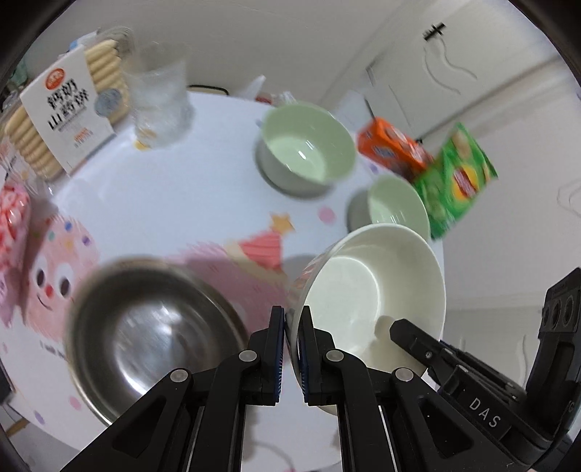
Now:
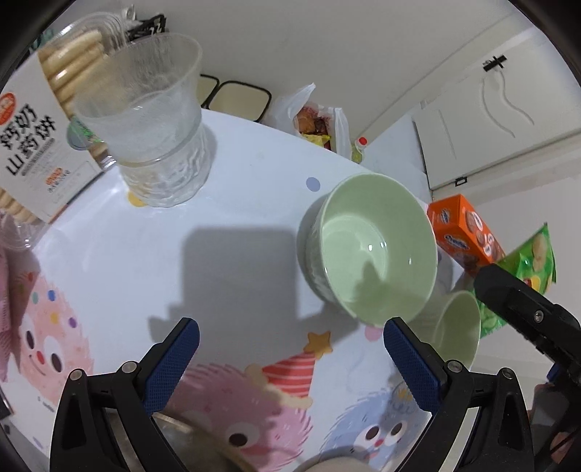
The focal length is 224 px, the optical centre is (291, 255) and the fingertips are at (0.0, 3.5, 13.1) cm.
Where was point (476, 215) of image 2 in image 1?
[398, 131]
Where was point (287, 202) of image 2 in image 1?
[244, 136]
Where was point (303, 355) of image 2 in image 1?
[270, 231]
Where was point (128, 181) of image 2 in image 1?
[140, 129]
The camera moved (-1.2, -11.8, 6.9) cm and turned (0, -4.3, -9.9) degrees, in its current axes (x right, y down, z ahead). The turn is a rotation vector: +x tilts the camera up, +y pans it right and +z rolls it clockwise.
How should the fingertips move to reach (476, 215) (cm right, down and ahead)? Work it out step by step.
In image 1: (398, 131)
Lens distortion: too large to triangulate
Estimated depth ≈ 21.2 cm
Right of the camera ≈ 23.7 cm
Down from the camera ≈ -5.1 cm
Offset = (right, down, depth) − fingertips = (23.7, -5.1, 21.2) − (0.0, 3.5, 13.1) = (23.7, -8.6, 8.1) cm
Between the fingers? no
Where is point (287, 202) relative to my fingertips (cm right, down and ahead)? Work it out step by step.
In image 1: (244, 136)
Lens distortion: too large to triangulate
Estimated depth ≈ 19.7 cm
Right of the camera = (x − centre x) × depth ÷ focal length = (287 − 291) × 19.7 ÷ 224 = -0.4 cm
Down from the camera = (y − centre y) × depth ÷ focal length = (202 − 255) × 19.7 ÷ 224 = -4.7 cm
Offset = (right, down, depth) − fingertips = (-0.4, -4.7, 19.7) − (0.0, 3.5, 13.1) = (-0.4, -8.2, 6.6) cm
Between the fingers? no
